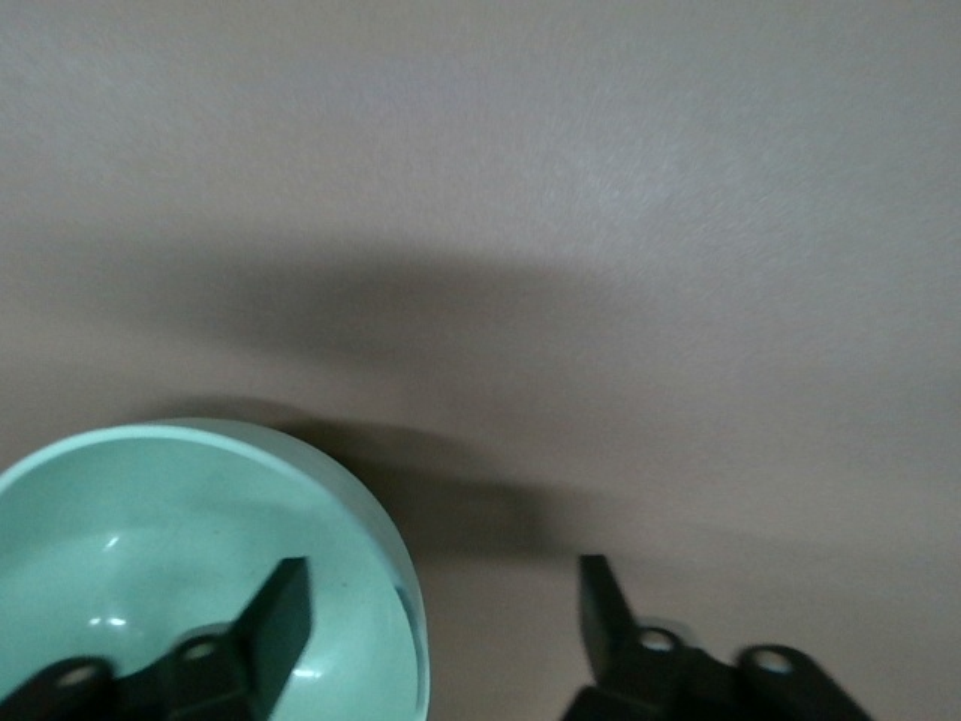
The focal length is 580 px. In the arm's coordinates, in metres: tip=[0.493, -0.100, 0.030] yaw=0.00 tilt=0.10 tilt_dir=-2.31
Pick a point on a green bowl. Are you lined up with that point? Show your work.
Green bowl: at (141, 532)
Spot straight below the gripper: (457, 520)
Offset right in the picture ≈ -0.099 m
Offset up in the picture ≈ 0.003 m
Picture right, in the arm's axes = (cos(yaw), sin(yaw)) = (cos(0.00), sin(0.00)) = (1.000, 0.000)
Picture up, in the arm's axes = (-sin(yaw), cos(yaw)) = (0.000, 1.000)
Move = offset right × picture right + offset up × picture up = -0.099 × (1.000, 0.000) + 0.003 × (0.000, 1.000) = (-0.099, 0.003) m
Goal = tip + move = (0.493, -0.100) + (-0.099, 0.003) = (0.394, -0.097) m
Length of the move = √((-0.099)² + 0.003²) = 0.099 m
Lined up (within 0.02 m)? 0.099 ≥ 0.02, so no
